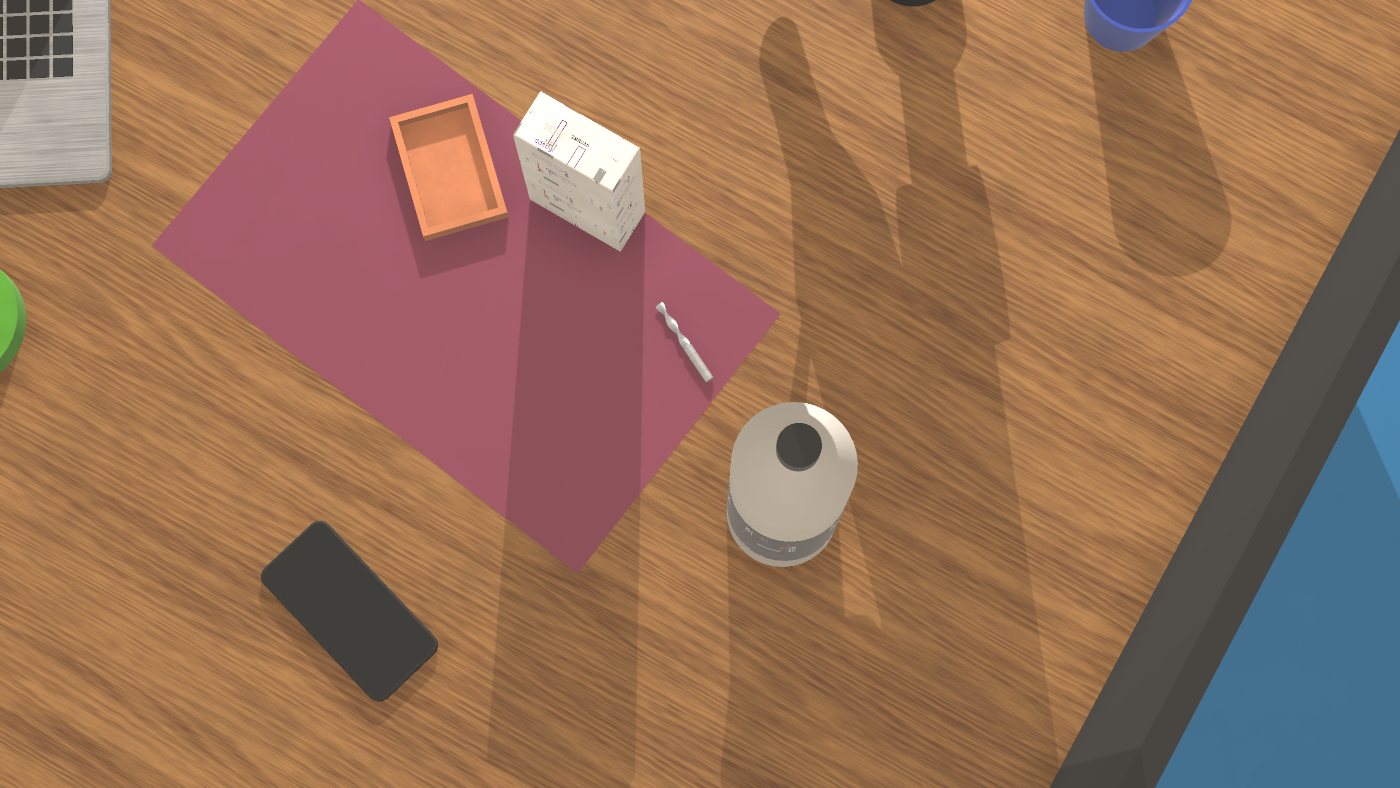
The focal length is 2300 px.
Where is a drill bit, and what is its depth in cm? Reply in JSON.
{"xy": [686, 344], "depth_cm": 183.9}
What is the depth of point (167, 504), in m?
1.820
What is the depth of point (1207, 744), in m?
2.545
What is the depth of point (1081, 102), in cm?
188.5
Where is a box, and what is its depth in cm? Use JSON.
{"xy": [581, 171], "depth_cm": 168.9}
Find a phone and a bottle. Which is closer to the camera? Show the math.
Phone: pixel (349, 611), depth ≈ 179.6 cm
Bottle: pixel (789, 483), depth ≈ 154.5 cm
Comparison: 154.5 < 179.6
Closer to the camera: bottle
